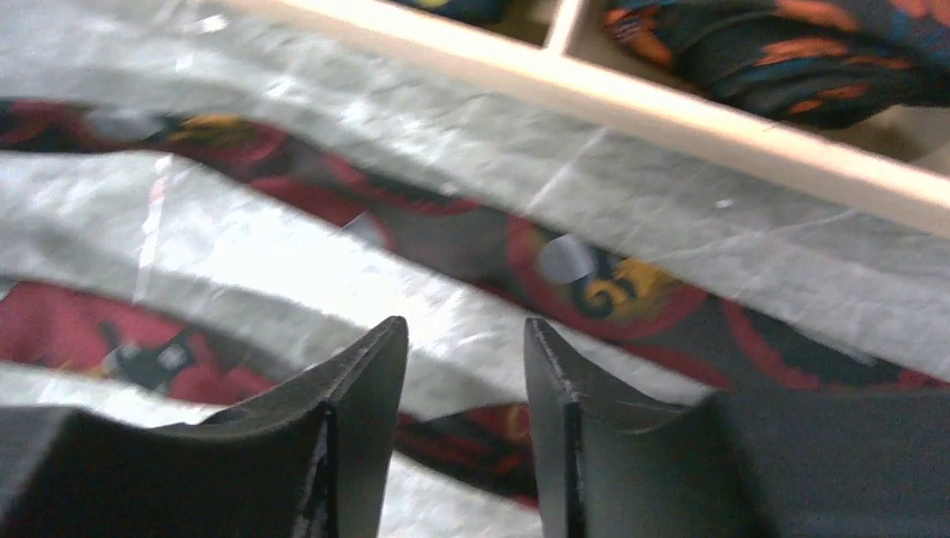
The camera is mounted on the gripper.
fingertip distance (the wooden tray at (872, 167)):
0.11 meters
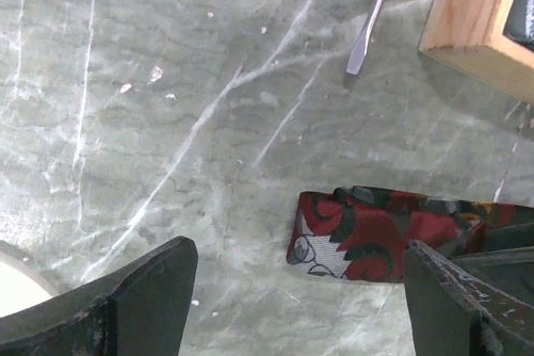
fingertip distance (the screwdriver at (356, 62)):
0.09 meters
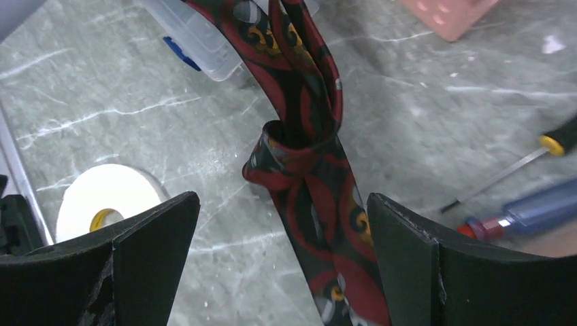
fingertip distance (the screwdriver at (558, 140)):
0.17 meters
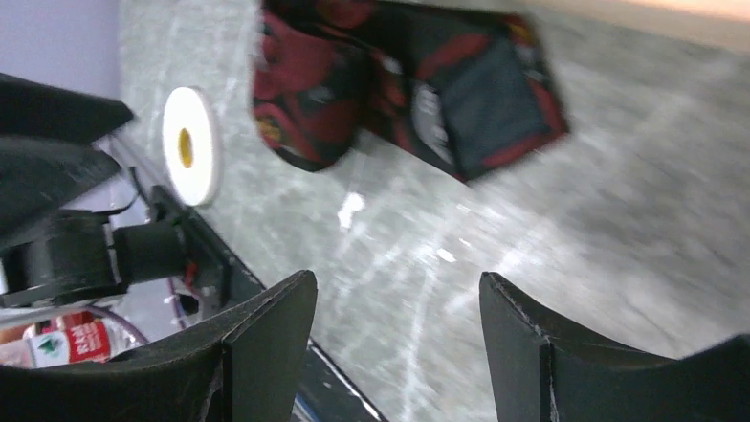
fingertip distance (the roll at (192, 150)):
0.36 meters
